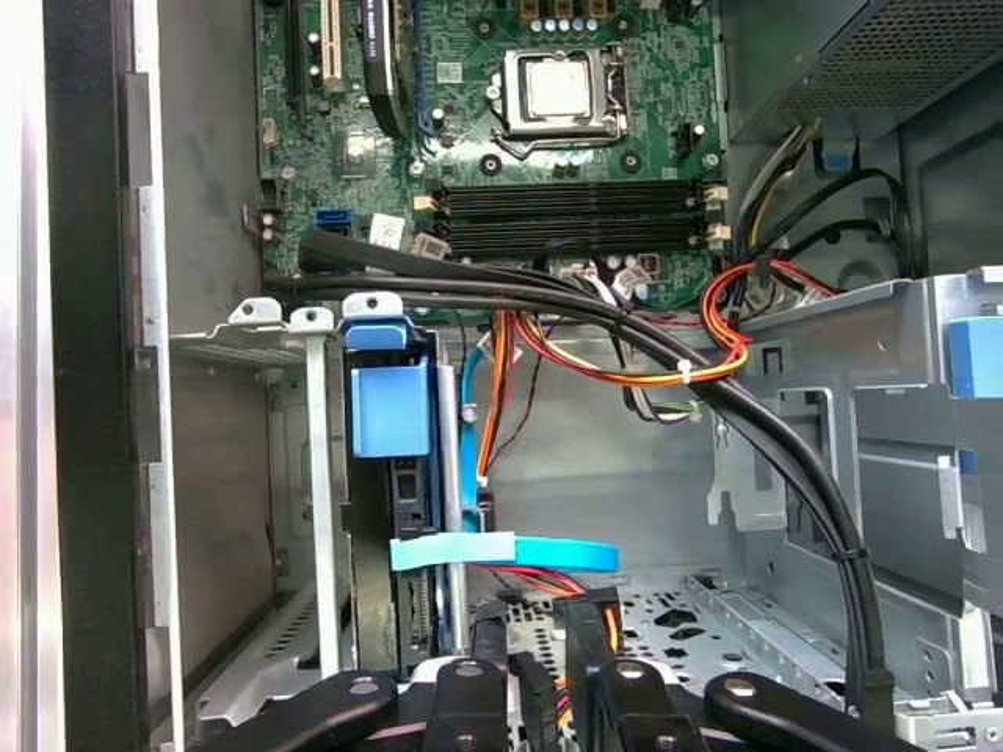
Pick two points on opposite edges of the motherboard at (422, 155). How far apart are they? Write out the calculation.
True span ≈ 24.4 cm
Endpoints: (260, 155), (718, 155)
Span in the image = 718 - 260 = 458 px
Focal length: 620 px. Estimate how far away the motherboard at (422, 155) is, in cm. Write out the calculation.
Depth = focal length * true span / span in the image = 620 * 24.4 / 458 = 33.0 cm
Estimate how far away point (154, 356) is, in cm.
16.9
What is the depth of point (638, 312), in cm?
32.4
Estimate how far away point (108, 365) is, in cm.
16.2
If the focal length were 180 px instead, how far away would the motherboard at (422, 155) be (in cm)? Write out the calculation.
Depth = focal length * true span / span in the image = 180 * 24.4 / 458 = 9.6 cm
